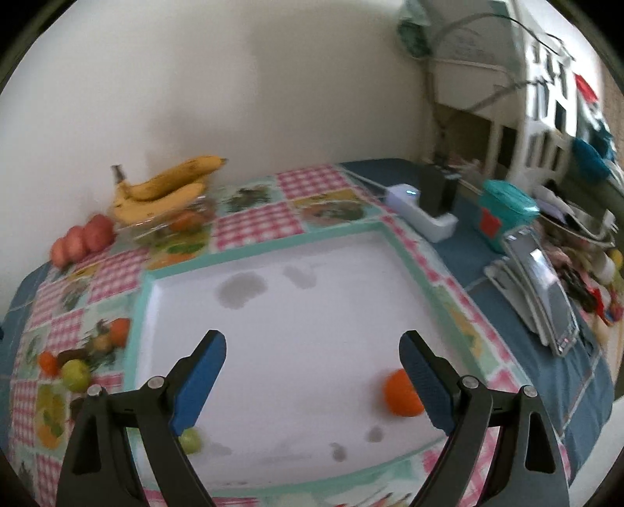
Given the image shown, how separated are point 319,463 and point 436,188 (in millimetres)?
314

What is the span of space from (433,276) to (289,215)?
0.711ft

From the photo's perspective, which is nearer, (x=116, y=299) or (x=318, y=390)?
(x=318, y=390)

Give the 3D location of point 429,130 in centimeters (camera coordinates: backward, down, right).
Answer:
(-46.2, -33.5, 29.0)

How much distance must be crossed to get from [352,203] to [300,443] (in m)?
0.328

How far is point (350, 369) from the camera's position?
0.602ft

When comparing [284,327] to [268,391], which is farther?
[284,327]

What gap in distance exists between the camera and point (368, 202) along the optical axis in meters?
0.365

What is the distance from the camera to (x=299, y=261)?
27.4 cm

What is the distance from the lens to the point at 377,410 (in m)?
0.157

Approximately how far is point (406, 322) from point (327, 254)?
0.394ft

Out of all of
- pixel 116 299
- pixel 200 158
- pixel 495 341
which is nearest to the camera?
pixel 495 341

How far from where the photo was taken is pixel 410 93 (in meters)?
0.422

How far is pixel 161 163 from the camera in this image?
1.274 feet

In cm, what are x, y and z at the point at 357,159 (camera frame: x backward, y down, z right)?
(-51.1, -25.3, 10.7)

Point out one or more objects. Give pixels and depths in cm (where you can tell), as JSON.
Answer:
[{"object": "round orange tangerine", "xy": [401, 394], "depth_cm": 13.9}, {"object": "teal box", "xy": [507, 210], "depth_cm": 23.1}, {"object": "pale green fruit", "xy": [191, 440], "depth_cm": 12.6}, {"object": "black adapter", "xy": [429, 210], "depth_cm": 28.8}, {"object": "stand", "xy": [546, 296]}, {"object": "green round fruit", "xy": [76, 374]}]

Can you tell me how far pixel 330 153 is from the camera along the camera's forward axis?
0.488m

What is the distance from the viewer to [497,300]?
0.215m
